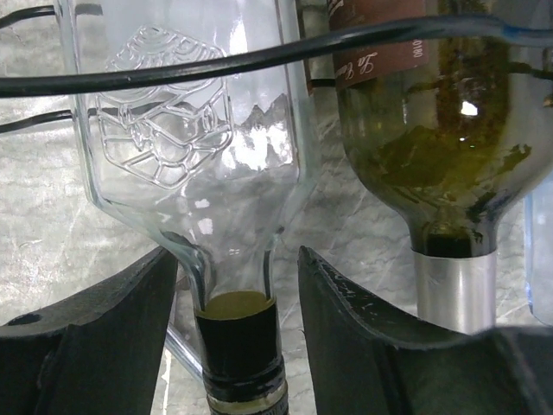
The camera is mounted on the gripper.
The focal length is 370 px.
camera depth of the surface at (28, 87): 2.3 inches.
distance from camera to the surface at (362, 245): 7.8 inches.
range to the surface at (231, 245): 4.5 inches.
